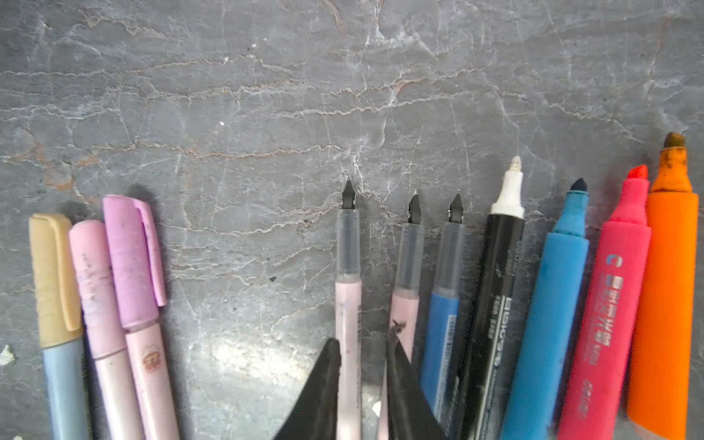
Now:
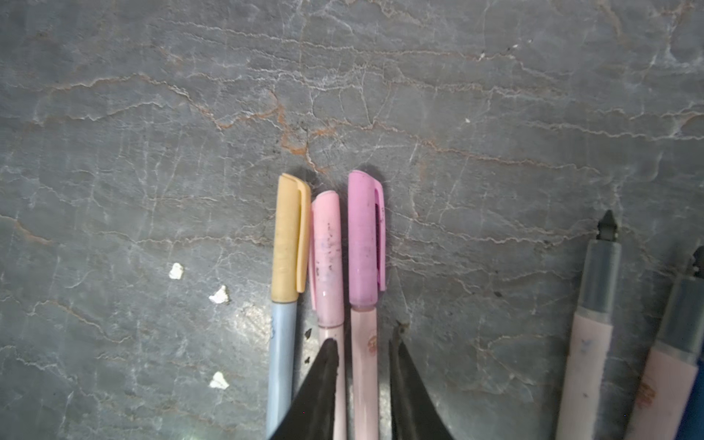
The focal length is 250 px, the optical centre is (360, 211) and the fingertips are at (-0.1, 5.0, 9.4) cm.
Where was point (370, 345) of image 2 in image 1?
[146, 362]
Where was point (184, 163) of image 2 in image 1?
out of view
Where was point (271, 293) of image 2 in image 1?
[41, 339]
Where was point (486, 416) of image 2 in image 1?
[279, 395]
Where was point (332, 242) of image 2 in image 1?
[92, 271]
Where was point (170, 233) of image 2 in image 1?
out of view
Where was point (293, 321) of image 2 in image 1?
[75, 360]
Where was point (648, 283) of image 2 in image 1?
[391, 236]
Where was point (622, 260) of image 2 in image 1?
[366, 222]
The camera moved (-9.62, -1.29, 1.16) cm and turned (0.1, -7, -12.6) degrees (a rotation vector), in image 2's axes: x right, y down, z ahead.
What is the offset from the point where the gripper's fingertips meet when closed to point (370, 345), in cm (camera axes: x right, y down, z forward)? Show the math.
Same point in image 1: (146, 362)
Lens distortion: small
Corrected for the turn = (146, 362) rotated by (-0.1, 7, 12.6) degrees = (170, 306)
Disparity in x = 170 - 370 = -200 px
Pixels from centre = 170 - 360 = -190 px
Depth = (focal length · move right - pixels from centre · move ahead) / disparity = (250 · (-9.62) - (-190) · 1.16) / (-200) = (-2405 - (-220.4)) / (-200) = -2184.6 / (-200) = 10.9 cm
Right of the camera ≈ 0.4 cm
Down from the camera ≈ 5.5 cm
From the fingertips = (right, down, depth) - fingertips = (0.4, 5.5, 10.9) - (-0.1, 5.0, 9.4) = (0.5, 0.5, 1.5) cm
Between the fingers? maybe
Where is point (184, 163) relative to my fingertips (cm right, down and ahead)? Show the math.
Same point in image 1: out of view, so can't triangulate
Estimated depth ≈ 14.3 cm
Right of the camera ≈ -10.2 cm
Down from the camera ≈ -2.6 cm
From the fingertips = (right, down, depth) - fingertips = (-10.2, -2.6, 14.3) - (-0.1, 5.0, 9.4) = (-10.1, -7.6, 4.9) cm
Between the fingers? no
